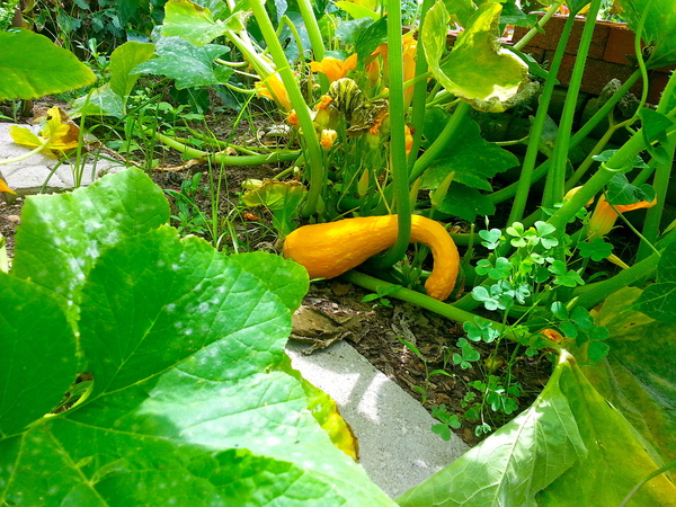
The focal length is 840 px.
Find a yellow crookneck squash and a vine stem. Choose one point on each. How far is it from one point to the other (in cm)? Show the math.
Yellow crookneck squash: pixel (368, 242), depth ≈ 122.1 cm
Vine stem: pixel (539, 129), depth ≈ 123.7 cm
Difference across the image ≈ 30.2 cm
Depth difference = 123.7 - 122.1 = 1.6 cm
Straight-line distance = √(difference across the image² + depth difference²) = √(30.2² + 1.6²) = 30.2 cm
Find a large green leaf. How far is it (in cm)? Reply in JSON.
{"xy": [83, 228], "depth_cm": 72.4}
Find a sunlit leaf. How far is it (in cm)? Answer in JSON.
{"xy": [464, 154], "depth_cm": 127.5}
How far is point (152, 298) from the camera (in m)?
0.660
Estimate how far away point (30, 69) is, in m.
0.679
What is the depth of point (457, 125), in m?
1.240
